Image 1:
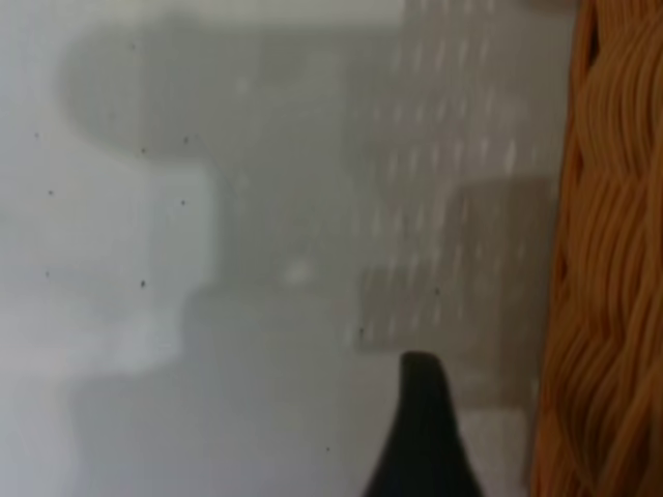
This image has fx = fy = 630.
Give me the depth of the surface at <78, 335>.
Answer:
About 161 millimetres
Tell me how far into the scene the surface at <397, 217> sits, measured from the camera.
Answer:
About 165 millimetres
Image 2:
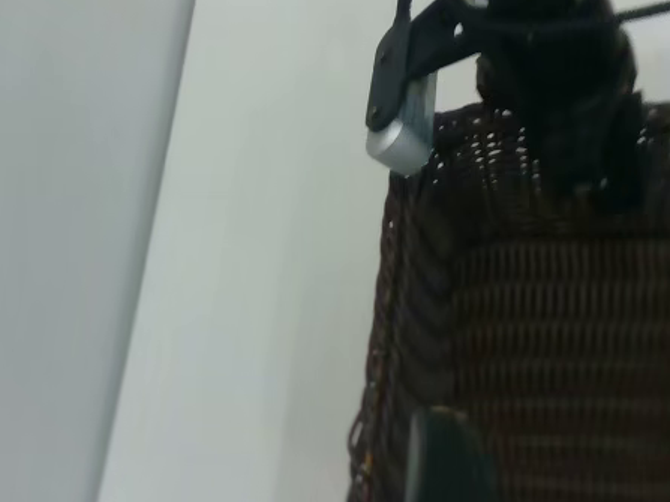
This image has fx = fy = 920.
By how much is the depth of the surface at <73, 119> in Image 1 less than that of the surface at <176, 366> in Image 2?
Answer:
528 millimetres
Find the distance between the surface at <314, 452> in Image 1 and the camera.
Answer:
About 175 millimetres
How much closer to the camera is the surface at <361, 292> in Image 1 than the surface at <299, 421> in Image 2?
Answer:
459 millimetres
